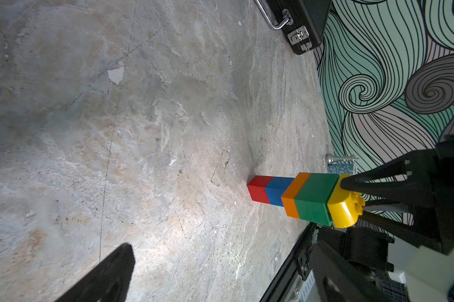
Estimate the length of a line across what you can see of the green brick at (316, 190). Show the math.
Real size ≈ 6.6 cm
Opposite edges: (311, 221), (319, 173)
Size in pixels = √((319 - 311)² + (221 - 173)²) = 49 px
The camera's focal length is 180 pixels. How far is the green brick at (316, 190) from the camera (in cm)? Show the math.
Distance = focal length × real size / size in pixels = 180 × 6.6 / 49 = 24.2 cm
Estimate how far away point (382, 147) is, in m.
0.585
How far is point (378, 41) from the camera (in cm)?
50.8
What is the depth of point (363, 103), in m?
0.580
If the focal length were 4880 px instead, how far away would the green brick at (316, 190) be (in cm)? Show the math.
Distance = focal length × real size / size in pixels = 4880 × 6.6 / 49 = 657.3 cm
